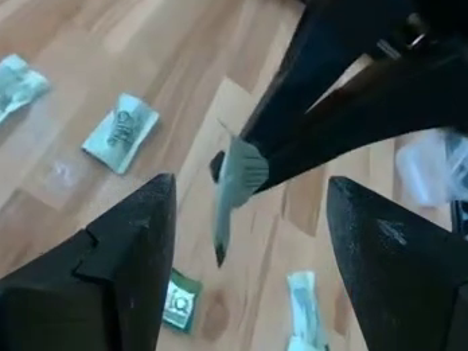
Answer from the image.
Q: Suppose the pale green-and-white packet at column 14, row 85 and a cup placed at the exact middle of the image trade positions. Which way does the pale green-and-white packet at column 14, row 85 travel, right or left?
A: Right
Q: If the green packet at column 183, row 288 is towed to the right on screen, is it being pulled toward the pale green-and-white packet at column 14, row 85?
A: No
